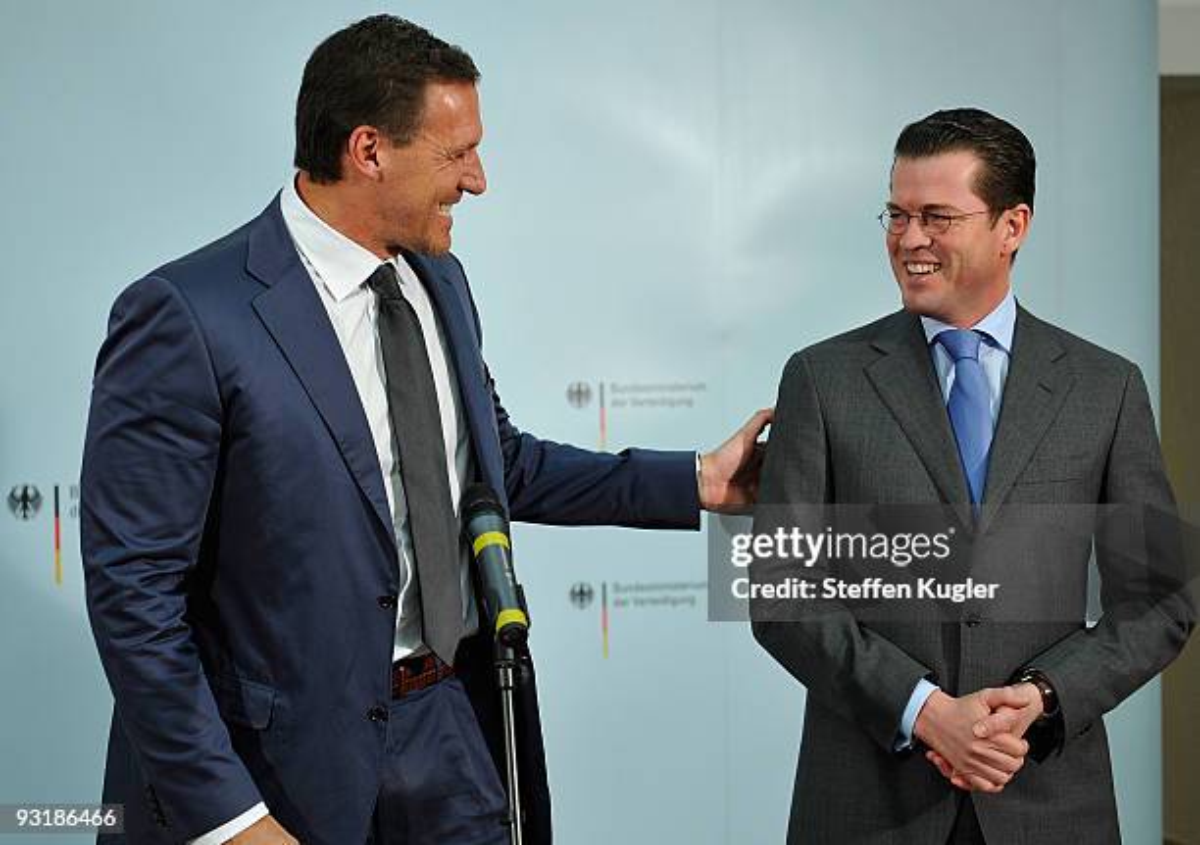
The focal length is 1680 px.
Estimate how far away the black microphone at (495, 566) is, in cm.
220.1
